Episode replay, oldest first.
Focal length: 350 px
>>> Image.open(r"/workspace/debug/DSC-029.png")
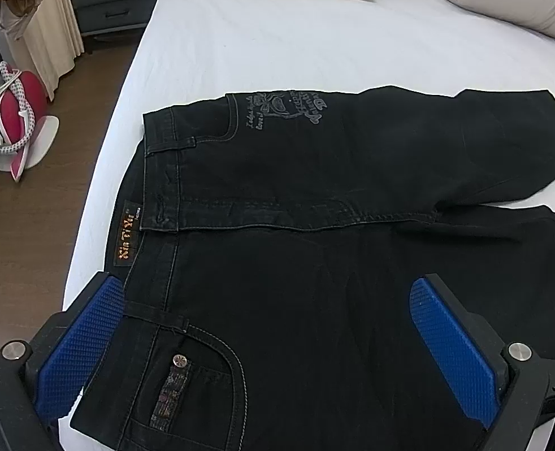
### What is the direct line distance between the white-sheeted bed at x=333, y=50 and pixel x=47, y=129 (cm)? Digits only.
142.1

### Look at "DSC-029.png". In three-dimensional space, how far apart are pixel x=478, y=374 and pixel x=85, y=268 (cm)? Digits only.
36.7

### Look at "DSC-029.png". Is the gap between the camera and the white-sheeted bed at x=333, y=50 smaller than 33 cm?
No

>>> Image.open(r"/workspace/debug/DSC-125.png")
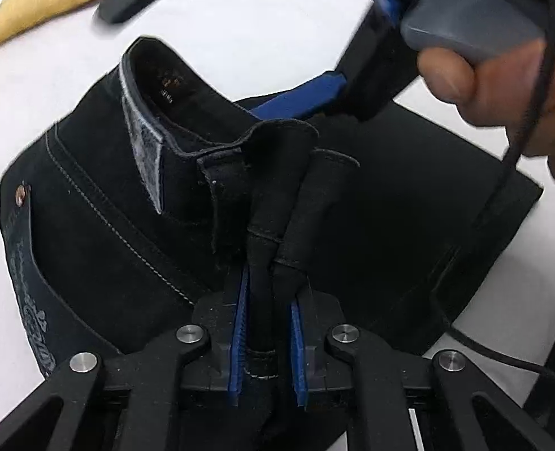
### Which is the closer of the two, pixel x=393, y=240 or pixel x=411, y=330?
pixel x=411, y=330

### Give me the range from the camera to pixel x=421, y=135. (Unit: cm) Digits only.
28.7

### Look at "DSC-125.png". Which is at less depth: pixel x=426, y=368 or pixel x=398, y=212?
pixel x=426, y=368

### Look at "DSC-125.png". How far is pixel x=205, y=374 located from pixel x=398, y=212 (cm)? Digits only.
20.1

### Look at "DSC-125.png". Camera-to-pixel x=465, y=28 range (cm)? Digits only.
9.3

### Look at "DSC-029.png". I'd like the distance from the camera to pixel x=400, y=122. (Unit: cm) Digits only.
46.2

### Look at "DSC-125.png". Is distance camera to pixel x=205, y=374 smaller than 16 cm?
Yes

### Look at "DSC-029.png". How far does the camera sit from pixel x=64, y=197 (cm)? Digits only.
117.2

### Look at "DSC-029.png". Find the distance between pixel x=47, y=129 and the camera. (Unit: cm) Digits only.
136.0

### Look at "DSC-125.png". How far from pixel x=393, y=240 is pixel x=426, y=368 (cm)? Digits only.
16.1

